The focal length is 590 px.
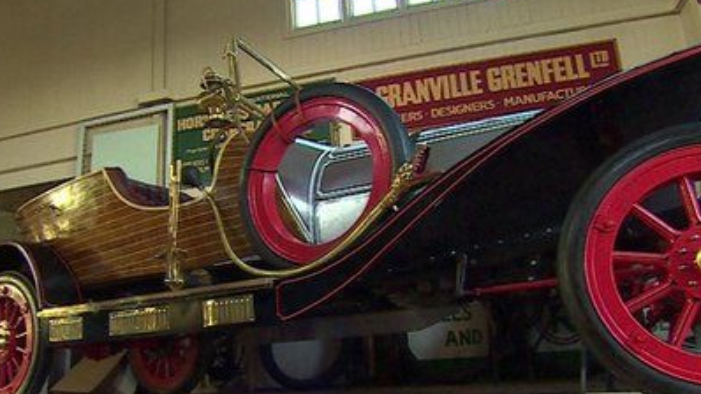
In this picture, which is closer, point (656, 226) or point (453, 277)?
point (656, 226)

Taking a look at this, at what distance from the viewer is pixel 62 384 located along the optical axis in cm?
469

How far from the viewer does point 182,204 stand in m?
2.81

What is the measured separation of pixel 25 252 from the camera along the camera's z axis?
3133 millimetres

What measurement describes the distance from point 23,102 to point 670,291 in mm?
7931

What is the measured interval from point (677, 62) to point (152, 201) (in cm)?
256

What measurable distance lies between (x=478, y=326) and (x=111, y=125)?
491 cm

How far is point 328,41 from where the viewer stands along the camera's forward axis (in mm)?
6554

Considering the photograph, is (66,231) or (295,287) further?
(66,231)

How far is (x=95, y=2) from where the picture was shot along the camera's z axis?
7651mm

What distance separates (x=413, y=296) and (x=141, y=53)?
228 inches

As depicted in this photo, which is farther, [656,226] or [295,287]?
[295,287]

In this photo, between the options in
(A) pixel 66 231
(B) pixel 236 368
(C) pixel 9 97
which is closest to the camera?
(A) pixel 66 231

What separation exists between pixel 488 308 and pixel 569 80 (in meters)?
2.84

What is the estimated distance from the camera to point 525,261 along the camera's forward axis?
252 centimetres

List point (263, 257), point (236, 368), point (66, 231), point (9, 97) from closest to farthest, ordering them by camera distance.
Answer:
point (263, 257) < point (66, 231) < point (236, 368) < point (9, 97)

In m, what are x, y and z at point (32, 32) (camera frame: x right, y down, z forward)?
(-4.32, -2.22, 7.85)

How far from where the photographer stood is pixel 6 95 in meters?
7.63

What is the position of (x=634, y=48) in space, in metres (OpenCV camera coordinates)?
(2.63, -1.37, 5.74)

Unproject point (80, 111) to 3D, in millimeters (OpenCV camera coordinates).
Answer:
(-3367, -1055, 7168)

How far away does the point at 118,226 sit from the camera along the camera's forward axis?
297cm

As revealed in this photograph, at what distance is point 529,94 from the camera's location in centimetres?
576

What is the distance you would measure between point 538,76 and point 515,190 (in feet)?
13.3
